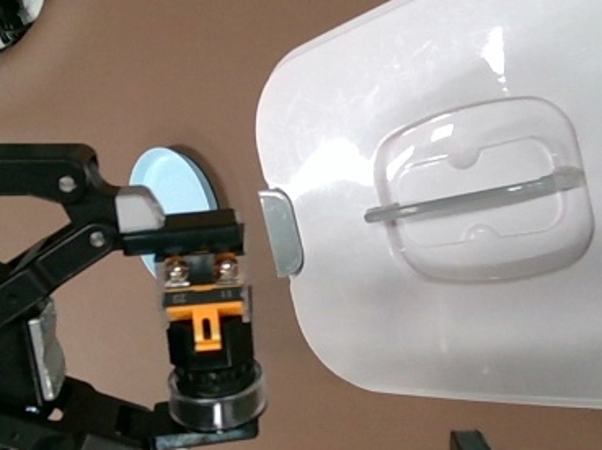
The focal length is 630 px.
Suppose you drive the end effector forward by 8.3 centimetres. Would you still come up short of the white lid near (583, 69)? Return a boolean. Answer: True
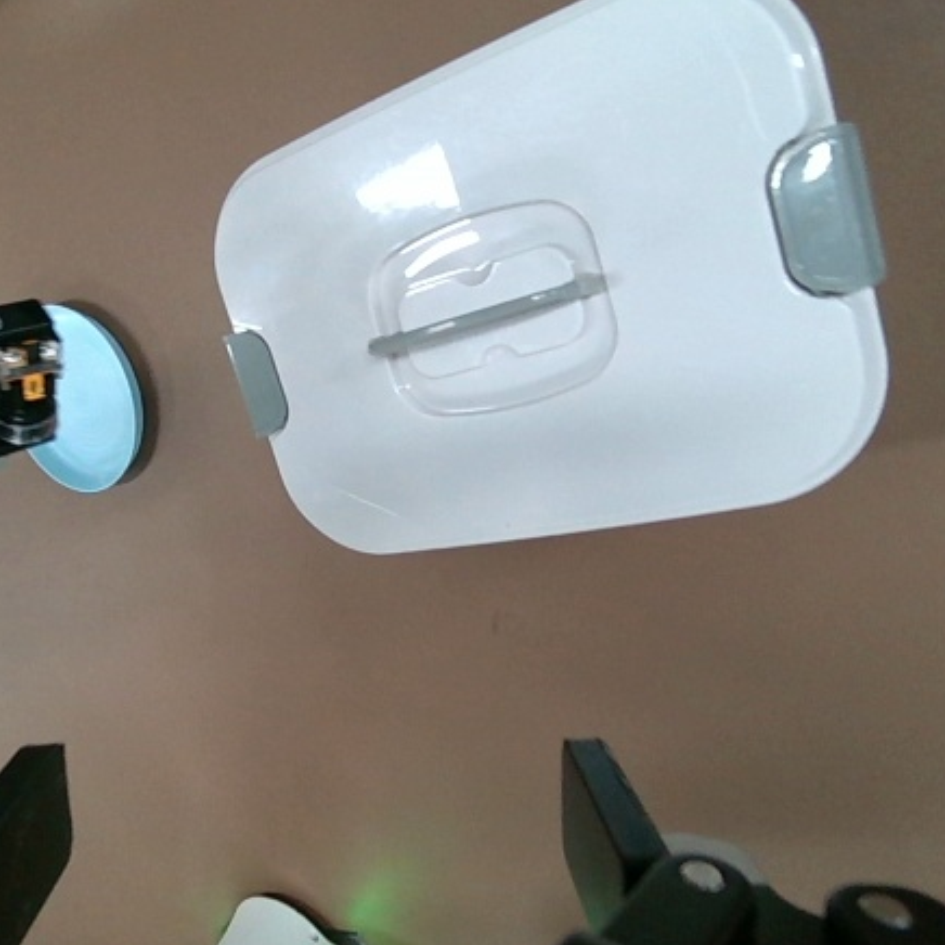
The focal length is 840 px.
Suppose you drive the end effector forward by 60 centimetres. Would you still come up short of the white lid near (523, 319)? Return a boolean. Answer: False
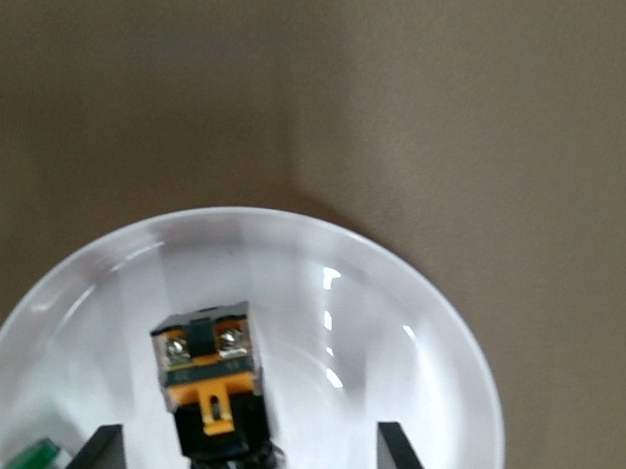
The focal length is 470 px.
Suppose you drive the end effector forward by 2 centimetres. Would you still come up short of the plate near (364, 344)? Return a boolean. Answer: False
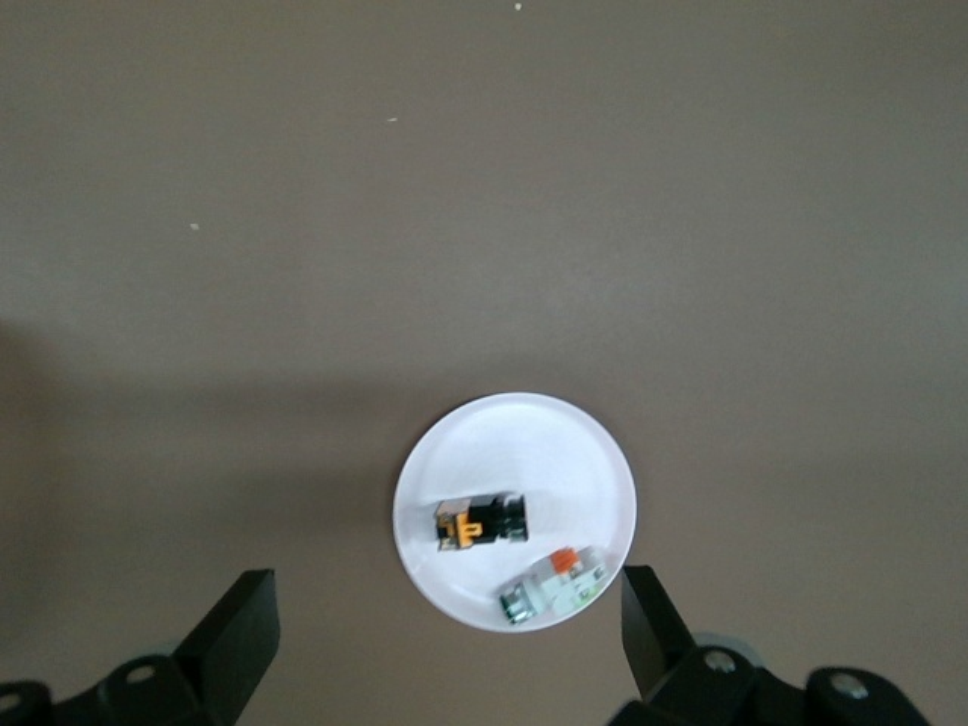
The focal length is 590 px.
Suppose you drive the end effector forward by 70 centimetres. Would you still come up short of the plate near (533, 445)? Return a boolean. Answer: False
